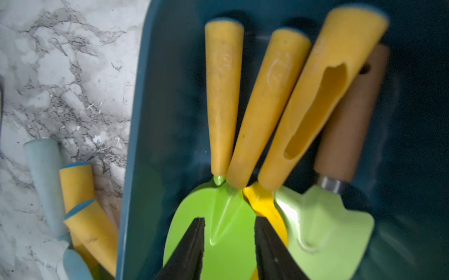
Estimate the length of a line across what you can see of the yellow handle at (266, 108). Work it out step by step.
True size ≈ 2.2 cm
Endpoints: (248, 102), (281, 114)
Apparent size = √((281 − 248)² + (114 − 102)²) = 35 px
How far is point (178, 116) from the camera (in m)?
0.111
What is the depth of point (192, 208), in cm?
12.3
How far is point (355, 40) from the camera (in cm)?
7.4
